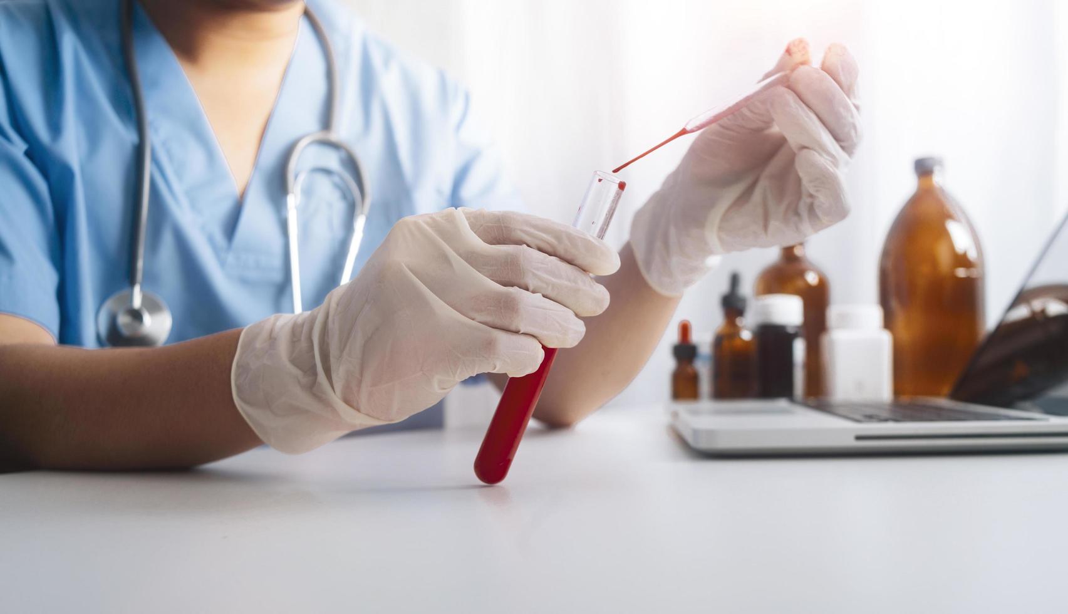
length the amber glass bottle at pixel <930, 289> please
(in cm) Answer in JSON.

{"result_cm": 19}

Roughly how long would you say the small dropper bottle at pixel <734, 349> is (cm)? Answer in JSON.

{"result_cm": 11}

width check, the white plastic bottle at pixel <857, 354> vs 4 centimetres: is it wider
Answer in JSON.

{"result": true}

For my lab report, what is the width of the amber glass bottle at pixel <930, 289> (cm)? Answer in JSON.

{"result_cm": 8}

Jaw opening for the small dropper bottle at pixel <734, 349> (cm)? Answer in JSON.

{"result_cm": 4}

